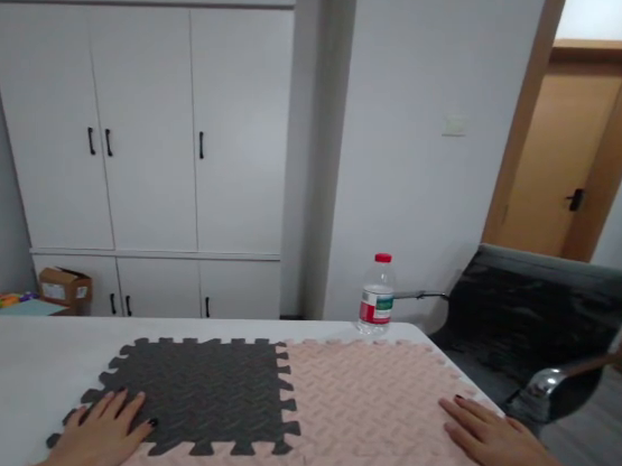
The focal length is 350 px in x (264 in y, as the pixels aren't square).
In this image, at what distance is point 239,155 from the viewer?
1.37 m

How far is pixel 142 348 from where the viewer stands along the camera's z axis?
61.5 centimetres

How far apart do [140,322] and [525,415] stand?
2.892 feet

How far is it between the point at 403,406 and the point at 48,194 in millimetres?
1640

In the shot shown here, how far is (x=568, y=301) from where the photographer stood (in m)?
1.09

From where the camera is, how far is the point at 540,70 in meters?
1.32

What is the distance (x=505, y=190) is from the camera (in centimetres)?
156.1

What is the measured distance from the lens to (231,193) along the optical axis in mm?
1432

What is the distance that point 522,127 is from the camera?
4.722 ft

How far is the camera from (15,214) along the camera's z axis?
1386mm

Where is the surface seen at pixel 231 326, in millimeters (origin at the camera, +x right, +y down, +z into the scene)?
(-180, 278, 755)

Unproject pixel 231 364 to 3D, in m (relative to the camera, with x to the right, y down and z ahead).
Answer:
(-0.139, 0.305, 0.579)

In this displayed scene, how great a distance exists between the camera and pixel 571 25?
3.02 metres

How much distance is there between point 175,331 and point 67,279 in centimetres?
97.1

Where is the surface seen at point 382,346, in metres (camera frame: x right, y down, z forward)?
(0.138, 0.296, 0.690)

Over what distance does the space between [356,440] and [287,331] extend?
33.7 cm
